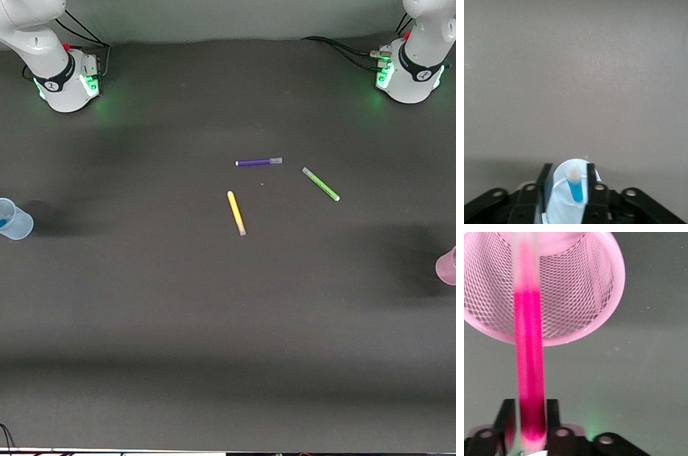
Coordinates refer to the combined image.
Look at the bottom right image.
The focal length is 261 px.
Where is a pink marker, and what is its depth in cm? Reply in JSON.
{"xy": [530, 351], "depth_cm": 13.0}
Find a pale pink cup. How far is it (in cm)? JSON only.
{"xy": [472, 291], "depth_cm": 15.0}
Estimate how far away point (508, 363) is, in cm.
34.3
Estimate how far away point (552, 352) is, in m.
0.321
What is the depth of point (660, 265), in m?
0.226
